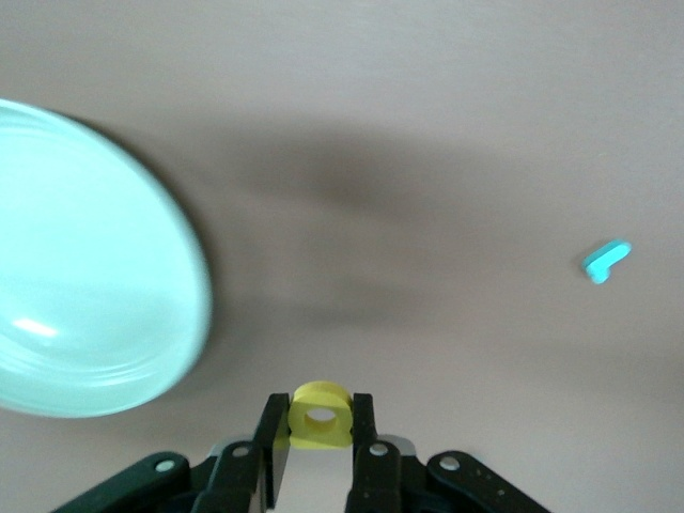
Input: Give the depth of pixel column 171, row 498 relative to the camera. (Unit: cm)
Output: 10.4 cm
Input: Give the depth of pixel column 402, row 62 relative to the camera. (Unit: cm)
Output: 20.9 cm
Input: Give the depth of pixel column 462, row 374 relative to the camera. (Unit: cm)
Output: 28.7 cm
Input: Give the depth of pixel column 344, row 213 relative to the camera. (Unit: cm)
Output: 24.2 cm
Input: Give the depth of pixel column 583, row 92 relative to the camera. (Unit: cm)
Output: 21.3 cm
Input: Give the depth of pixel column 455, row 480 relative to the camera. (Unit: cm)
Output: 10.2 cm
